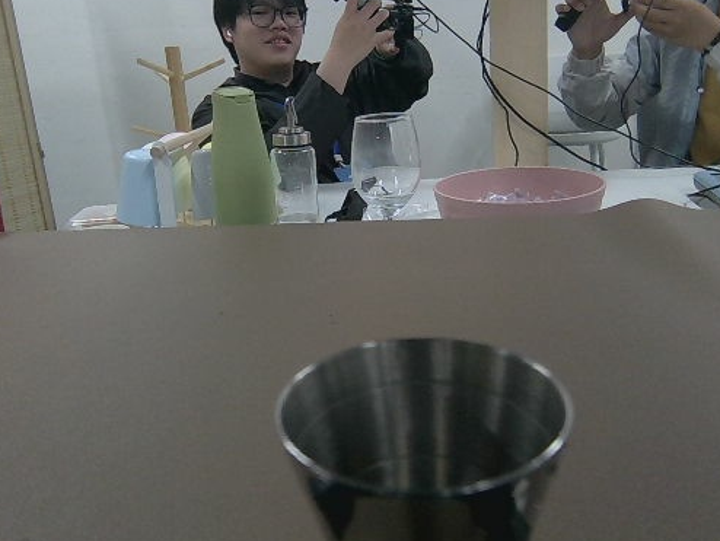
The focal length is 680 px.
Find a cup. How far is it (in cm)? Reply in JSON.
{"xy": [421, 442], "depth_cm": 12.9}
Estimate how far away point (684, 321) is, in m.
0.40
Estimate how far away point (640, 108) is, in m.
1.53
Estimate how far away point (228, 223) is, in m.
0.74
